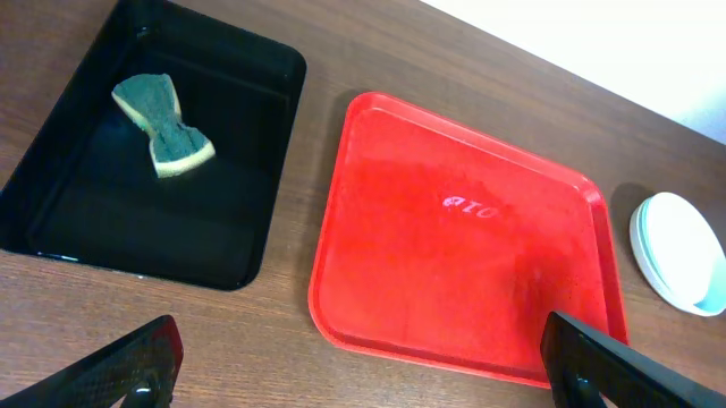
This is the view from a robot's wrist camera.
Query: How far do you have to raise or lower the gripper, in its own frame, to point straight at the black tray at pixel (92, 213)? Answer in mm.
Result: 69 down
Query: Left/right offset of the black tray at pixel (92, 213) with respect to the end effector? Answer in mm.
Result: 227 to the left
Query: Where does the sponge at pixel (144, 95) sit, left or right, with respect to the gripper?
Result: left
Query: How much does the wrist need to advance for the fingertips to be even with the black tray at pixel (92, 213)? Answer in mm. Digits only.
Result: 201
